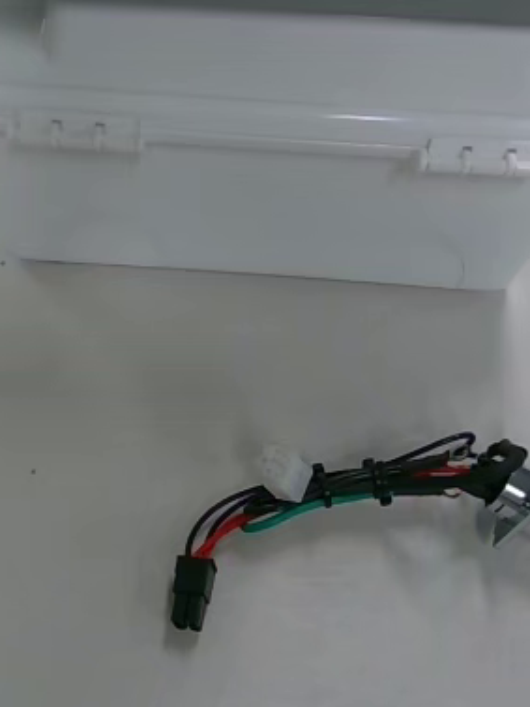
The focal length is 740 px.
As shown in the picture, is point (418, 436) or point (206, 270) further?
point (206, 270)

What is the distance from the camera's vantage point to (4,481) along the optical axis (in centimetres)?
28.8

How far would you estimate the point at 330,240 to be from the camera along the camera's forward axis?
1.082ft

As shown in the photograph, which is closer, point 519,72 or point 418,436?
point 519,72

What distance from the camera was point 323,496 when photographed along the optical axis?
279 mm

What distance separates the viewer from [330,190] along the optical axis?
0.992 feet

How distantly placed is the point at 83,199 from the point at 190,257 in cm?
5.7

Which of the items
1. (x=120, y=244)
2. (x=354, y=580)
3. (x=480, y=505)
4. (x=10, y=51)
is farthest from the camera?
(x=120, y=244)

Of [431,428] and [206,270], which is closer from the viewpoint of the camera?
[431,428]

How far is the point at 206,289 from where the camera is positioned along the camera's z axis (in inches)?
13.84

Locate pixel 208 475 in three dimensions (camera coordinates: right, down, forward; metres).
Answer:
(-0.023, 0.050, 0.300)

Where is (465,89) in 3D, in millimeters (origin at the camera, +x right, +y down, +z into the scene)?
(66, -87, 263)

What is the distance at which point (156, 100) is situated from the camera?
264 mm

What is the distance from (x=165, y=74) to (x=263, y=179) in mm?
58

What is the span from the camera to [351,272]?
35.1 centimetres

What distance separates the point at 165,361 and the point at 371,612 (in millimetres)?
137

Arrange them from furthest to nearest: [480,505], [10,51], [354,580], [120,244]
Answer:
1. [120,244]
2. [480,505]
3. [354,580]
4. [10,51]

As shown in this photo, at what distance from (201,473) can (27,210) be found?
0.439 ft

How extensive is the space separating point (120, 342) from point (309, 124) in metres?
0.124

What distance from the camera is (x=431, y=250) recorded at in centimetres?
33.6

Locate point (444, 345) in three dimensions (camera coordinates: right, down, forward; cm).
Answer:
(8.1, -0.2, 34.8)

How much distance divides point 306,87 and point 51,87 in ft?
0.286

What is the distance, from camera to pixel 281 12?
0.240 metres
